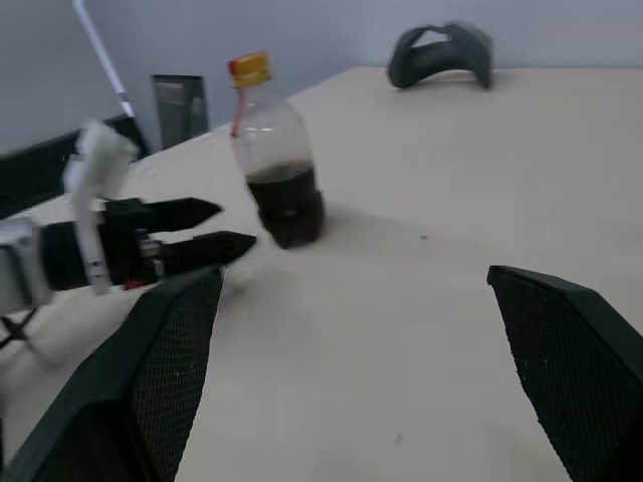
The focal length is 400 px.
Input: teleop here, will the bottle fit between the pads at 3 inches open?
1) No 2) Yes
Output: 2) Yes
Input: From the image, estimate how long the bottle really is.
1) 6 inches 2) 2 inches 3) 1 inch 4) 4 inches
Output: 1) 6 inches
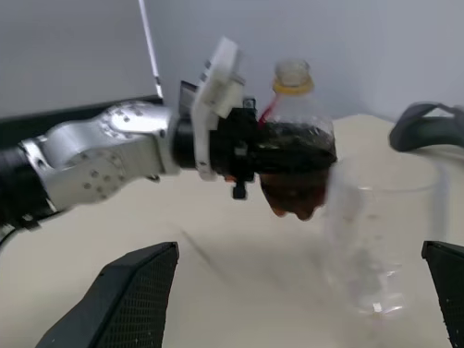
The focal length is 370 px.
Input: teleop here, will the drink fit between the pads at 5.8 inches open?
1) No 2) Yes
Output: 2) Yes
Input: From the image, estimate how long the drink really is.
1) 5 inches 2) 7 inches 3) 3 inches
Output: 1) 5 inches
